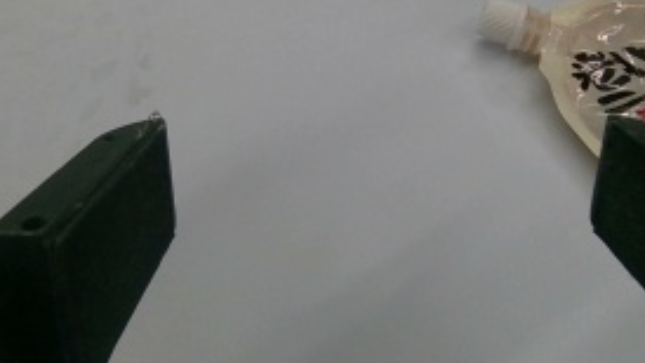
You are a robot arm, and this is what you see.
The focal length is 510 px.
Jaw opening for the white ribbed cap at (504, 12)? Reply in plain English.
Answer:
My estimate is 1.9cm.
